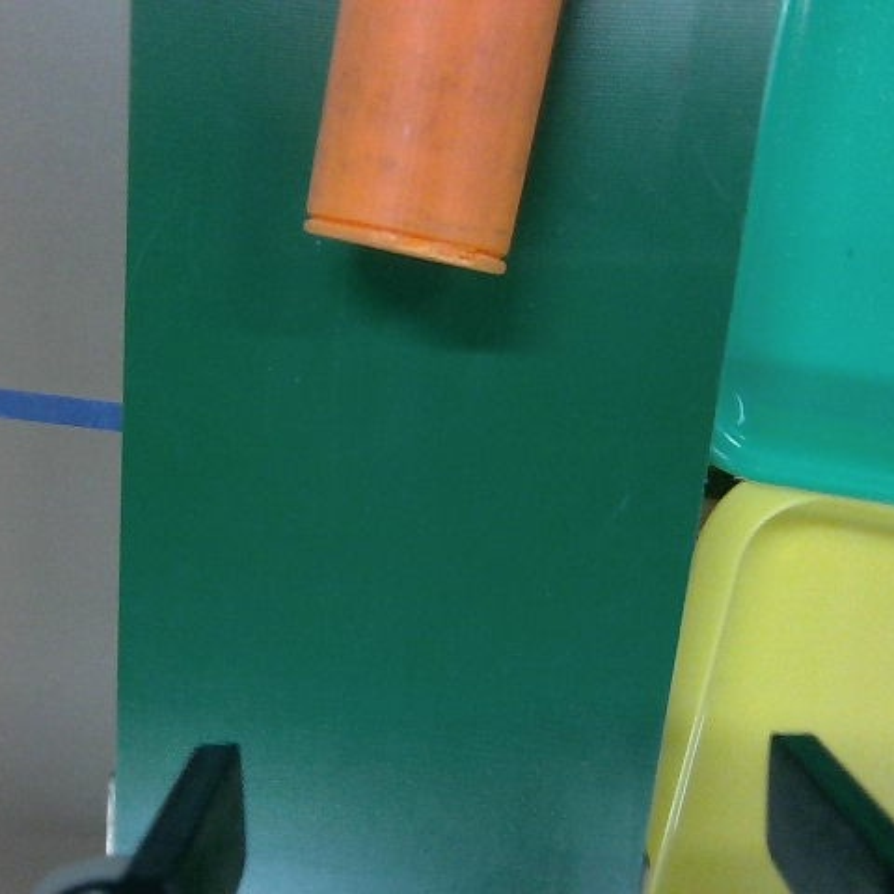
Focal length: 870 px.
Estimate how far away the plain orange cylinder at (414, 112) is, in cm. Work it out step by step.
Real size: about 4.4 cm
Opposite edges: (327, 94), (531, 137)
Size in pixels = sqrt((531 - 327)^2 + (137 - 94)^2) = 208 px
Depth = focal length * real size / size in pixels = 870 * 4.4 / 208 = 18.4 cm
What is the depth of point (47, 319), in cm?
29.2
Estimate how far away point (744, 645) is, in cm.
29.7
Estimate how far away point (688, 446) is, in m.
0.216
